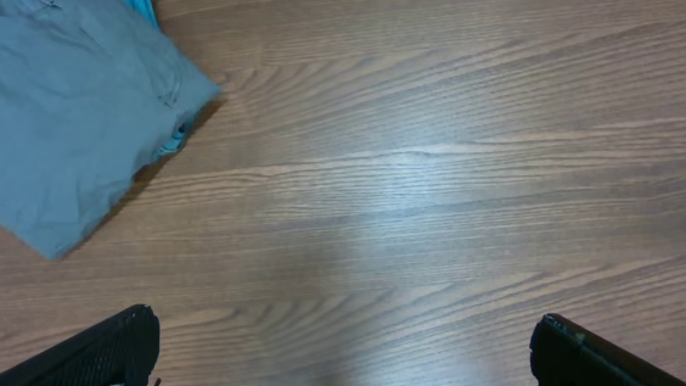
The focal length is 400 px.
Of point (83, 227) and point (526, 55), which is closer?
point (83, 227)

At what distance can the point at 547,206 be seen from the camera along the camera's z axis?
1.516 ft

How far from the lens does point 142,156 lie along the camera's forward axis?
1.364 feet

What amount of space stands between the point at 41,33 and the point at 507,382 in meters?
0.621

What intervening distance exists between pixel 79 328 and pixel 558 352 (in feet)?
1.770

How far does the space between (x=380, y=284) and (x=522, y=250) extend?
6.74 inches

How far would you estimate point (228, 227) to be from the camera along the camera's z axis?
0.473 m

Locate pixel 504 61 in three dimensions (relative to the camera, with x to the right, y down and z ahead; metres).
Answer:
(0.199, -0.162, 0.481)

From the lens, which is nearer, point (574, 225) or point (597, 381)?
point (597, 381)

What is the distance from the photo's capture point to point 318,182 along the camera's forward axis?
474 mm

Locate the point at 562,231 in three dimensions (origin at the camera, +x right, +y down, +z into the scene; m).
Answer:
(0.258, 0.046, 0.459)

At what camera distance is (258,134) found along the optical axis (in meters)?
0.482

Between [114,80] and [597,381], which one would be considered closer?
[597,381]

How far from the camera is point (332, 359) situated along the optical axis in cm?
45.5

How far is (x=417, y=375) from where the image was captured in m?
0.450

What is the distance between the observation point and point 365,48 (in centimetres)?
48.8

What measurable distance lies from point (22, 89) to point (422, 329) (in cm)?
49.1

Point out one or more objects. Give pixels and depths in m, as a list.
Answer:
- grey garment [61, 108]: 0.399 m
